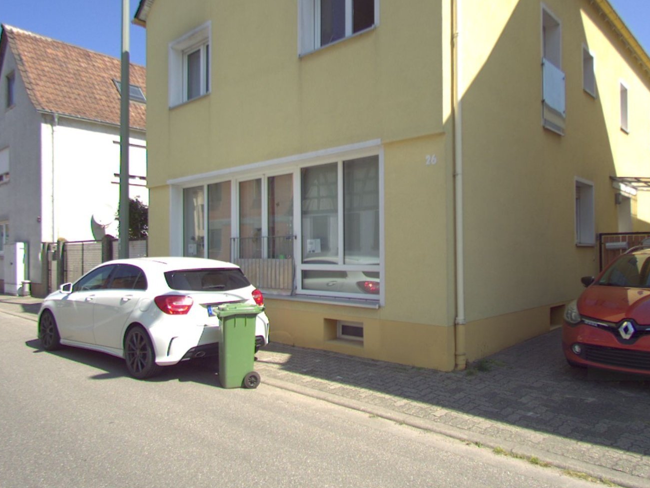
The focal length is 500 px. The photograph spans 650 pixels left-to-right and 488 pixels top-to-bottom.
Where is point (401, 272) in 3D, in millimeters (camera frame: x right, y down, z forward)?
(992, 360, 6434)

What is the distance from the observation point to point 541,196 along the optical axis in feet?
26.6

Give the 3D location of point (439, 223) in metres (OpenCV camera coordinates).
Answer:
(1.40, -0.24, 6.05)

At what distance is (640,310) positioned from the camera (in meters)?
5.13

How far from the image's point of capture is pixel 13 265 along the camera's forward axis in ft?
55.5

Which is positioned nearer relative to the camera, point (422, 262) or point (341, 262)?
point (422, 262)

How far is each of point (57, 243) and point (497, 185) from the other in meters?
13.4

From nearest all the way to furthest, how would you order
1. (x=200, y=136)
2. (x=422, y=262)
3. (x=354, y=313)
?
(x=422, y=262) → (x=354, y=313) → (x=200, y=136)

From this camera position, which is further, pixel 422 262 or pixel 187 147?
pixel 187 147

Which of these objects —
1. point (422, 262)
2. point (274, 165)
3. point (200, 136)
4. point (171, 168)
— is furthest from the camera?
point (171, 168)

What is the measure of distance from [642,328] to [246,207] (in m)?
6.56

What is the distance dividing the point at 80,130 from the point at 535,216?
15271 millimetres

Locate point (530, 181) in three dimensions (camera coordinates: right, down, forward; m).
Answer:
(3.24, -0.96, 7.81)

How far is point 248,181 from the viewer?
367 inches

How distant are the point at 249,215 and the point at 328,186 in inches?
79.4

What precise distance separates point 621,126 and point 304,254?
905cm

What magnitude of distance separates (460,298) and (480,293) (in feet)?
1.75

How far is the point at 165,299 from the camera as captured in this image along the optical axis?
19.6 ft

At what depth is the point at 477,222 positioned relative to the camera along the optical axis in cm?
649

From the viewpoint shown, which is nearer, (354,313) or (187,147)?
(354,313)

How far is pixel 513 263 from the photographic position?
7.28 m

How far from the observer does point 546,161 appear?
27.3ft

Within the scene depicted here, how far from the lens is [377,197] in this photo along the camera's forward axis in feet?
23.8
